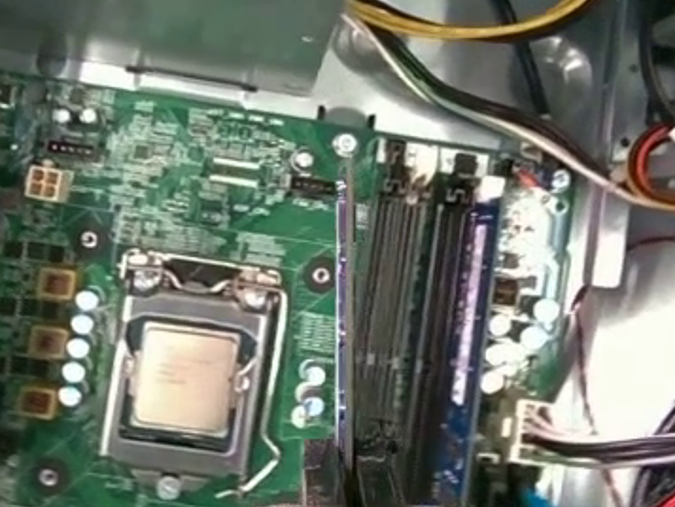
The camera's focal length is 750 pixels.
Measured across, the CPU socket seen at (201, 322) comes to 5.1 cm.
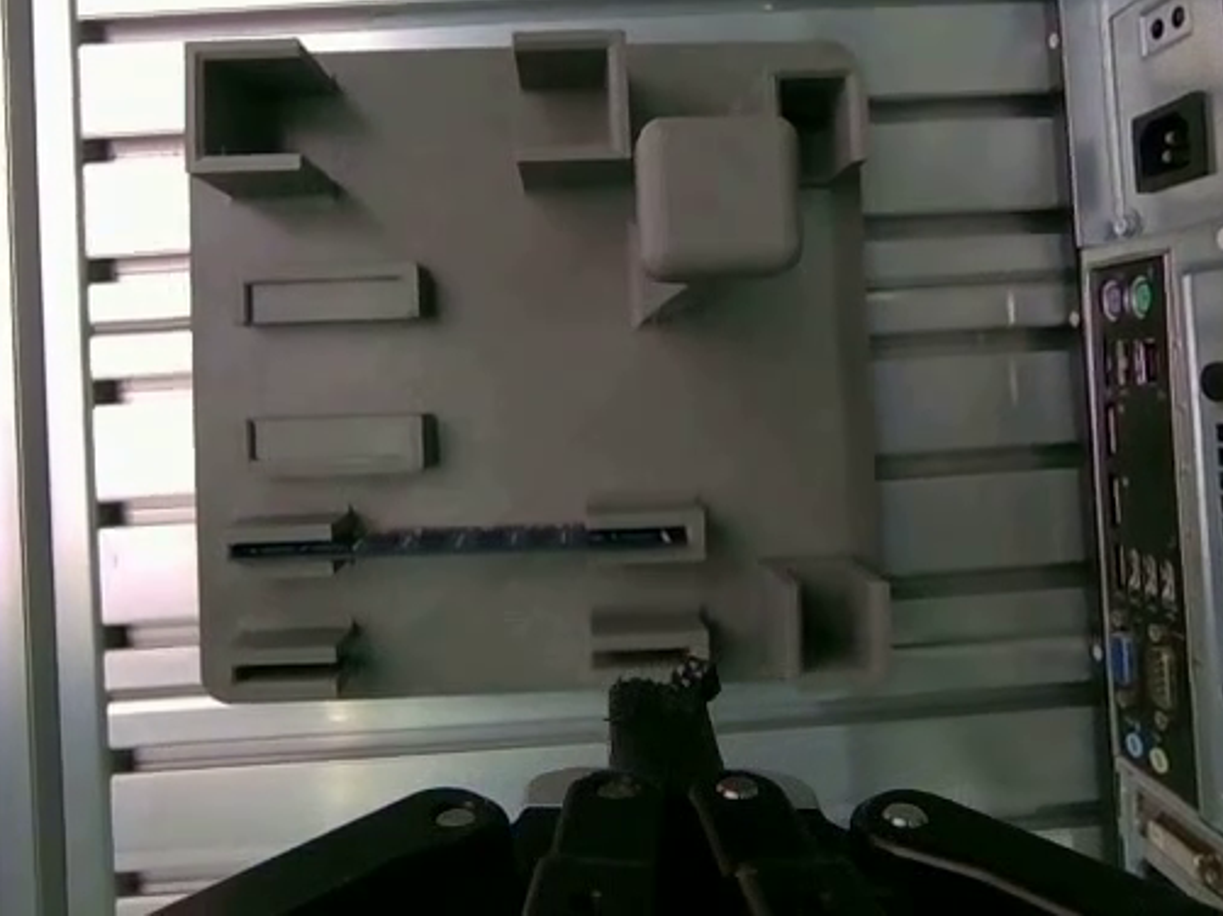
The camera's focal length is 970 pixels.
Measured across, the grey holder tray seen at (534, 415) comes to 21.4 cm.
